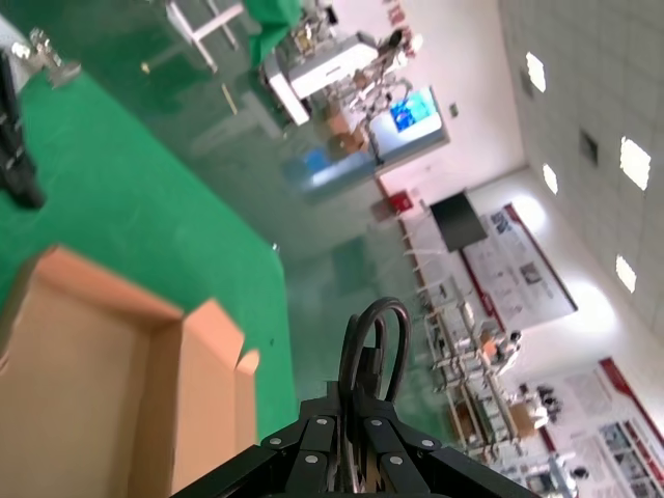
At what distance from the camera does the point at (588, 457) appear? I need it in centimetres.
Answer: about 467 cm
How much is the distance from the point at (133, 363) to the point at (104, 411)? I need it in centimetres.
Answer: about 7 cm
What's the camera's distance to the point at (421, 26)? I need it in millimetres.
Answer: about 5569 mm
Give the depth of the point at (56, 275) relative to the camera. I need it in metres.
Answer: about 0.43 m
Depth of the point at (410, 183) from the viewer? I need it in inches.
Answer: about 265 in
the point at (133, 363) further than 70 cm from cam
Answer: no
